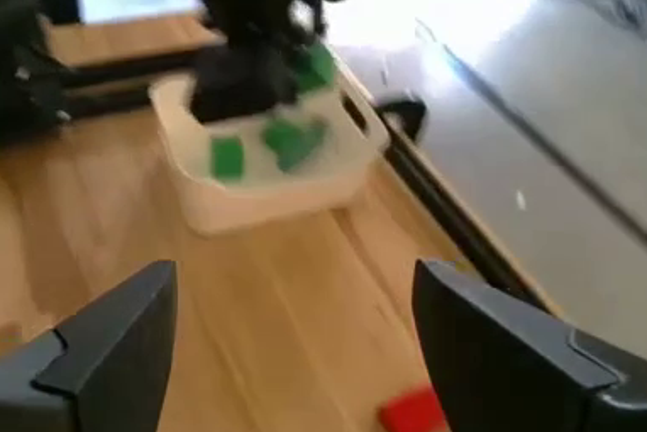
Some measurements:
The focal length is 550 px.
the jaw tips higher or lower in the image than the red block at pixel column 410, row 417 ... Higher
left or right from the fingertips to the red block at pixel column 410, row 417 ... Right
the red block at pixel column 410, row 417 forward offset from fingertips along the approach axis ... 22 cm
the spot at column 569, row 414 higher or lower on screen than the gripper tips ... Lower
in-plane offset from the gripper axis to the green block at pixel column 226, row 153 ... Left: 4 cm, down: 11 cm
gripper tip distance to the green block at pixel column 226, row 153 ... 44 cm
